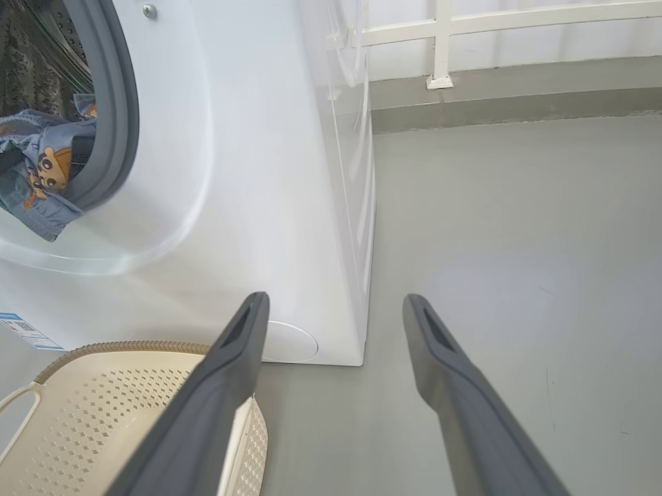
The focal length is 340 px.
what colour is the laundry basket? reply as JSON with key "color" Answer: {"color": "beige"}
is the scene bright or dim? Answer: bright, evenly lit
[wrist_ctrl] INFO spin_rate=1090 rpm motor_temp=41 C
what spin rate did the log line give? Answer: The log gave a spin rate of 1090 rpm.
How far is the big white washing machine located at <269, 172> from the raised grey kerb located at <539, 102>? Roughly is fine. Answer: 889 mm
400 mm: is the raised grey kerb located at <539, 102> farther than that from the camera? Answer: yes
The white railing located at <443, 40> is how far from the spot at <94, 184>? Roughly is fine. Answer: 896 mm
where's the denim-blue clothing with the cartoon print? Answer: It's in the round opening of the washer.
